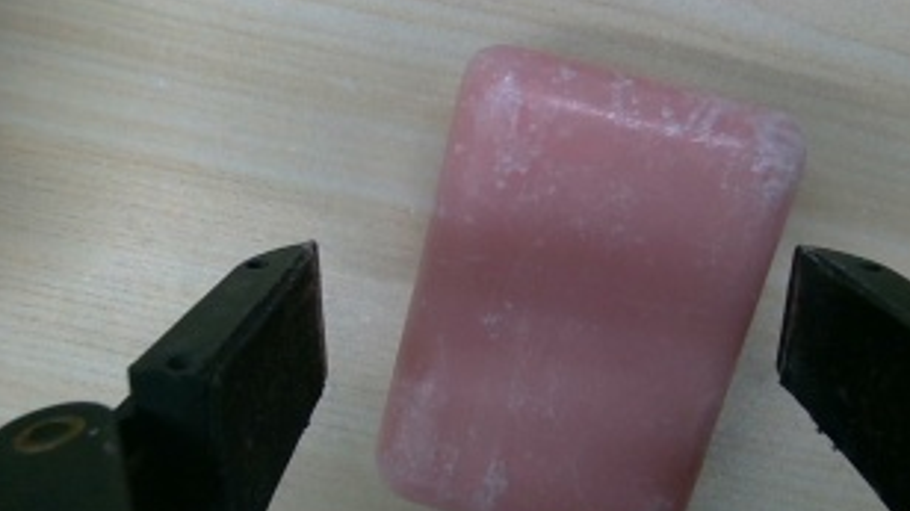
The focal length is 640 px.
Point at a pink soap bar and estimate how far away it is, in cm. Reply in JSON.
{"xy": [618, 175], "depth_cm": 9.4}
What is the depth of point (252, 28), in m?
0.13
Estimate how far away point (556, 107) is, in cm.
9.4
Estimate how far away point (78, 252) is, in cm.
13.9
